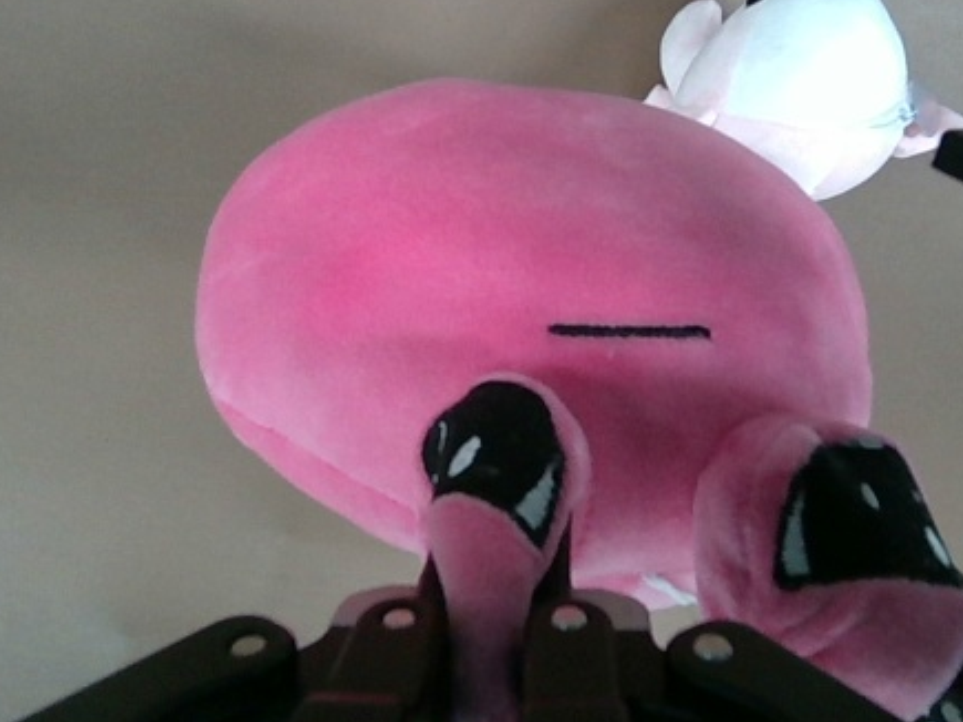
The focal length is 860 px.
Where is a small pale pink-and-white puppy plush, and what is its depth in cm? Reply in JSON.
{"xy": [800, 76], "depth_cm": 35.1}
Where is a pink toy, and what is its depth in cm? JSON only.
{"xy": [503, 313], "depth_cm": 19.5}
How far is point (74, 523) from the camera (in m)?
0.572
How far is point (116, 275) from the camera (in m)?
0.512
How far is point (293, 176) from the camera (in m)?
0.213
